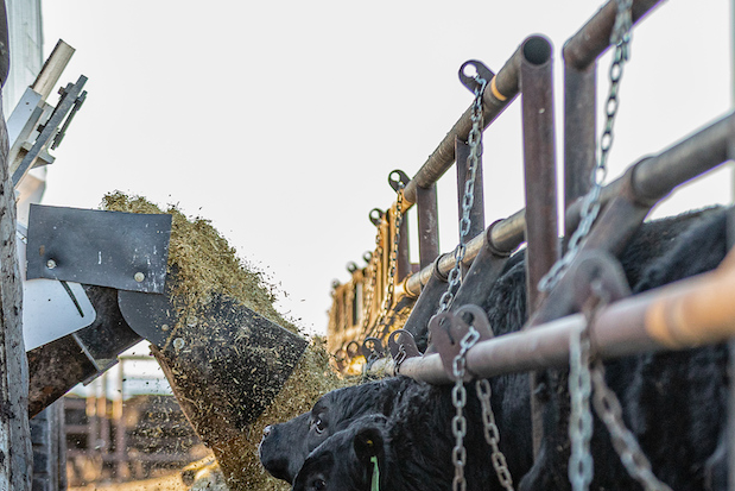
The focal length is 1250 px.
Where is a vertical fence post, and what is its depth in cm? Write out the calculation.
Pixel: (540, 181)
Edges: (537, 35), (537, 452)
Apparent size = 452 − 35 = 417 px
Real size ≈ 84.2 cm
Depth = focal length × real size ÷ apparent size = 1250 × 84.2 ÷ 417 = 252.4 cm
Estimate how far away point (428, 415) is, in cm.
288.2
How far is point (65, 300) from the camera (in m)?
3.667
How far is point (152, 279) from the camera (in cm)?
373.1
